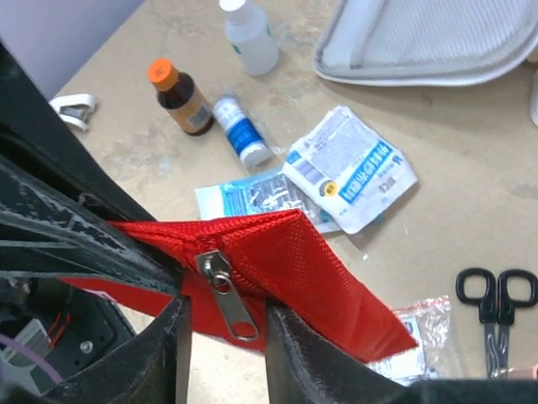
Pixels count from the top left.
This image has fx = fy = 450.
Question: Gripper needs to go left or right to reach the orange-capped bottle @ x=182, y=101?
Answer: left

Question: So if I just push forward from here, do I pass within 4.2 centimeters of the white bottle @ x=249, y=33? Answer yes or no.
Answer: no

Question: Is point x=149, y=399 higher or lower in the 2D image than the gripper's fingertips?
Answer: lower

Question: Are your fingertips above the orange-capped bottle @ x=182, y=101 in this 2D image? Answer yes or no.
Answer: no

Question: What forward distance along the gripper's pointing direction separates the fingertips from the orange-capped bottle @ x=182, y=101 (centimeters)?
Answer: 34.5

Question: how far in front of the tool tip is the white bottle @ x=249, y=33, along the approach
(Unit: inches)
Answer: 15.3

